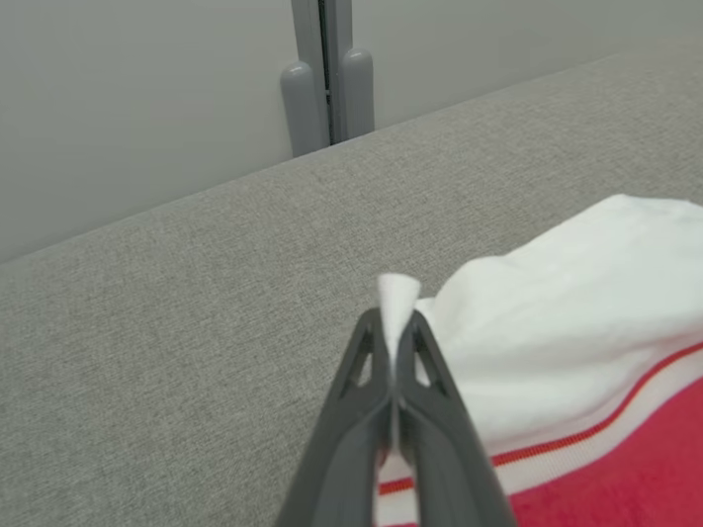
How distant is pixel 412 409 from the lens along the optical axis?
7.7 centimetres

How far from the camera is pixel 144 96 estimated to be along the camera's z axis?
504 millimetres

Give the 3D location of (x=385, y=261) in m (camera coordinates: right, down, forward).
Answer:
(0.015, -0.001, 0.216)

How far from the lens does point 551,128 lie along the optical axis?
0.910ft

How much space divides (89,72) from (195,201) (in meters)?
0.29

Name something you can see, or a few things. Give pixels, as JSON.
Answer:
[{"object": "sleeve", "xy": [612, 305]}]

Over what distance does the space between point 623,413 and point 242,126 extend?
1.700 ft

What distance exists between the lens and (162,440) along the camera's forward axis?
0.17 meters

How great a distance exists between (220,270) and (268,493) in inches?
4.01

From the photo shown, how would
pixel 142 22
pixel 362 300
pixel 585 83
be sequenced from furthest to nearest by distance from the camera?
pixel 142 22 → pixel 585 83 → pixel 362 300

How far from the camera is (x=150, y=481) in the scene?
163 millimetres

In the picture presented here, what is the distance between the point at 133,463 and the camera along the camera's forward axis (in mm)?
168

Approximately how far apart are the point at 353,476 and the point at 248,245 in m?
0.18

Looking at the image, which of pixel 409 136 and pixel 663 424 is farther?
pixel 409 136

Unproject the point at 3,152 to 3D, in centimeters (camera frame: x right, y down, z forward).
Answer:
(-32.5, -10.3, 48.6)

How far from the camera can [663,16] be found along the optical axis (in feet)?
2.43

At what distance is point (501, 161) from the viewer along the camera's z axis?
0.848 ft

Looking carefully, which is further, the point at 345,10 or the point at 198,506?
the point at 345,10
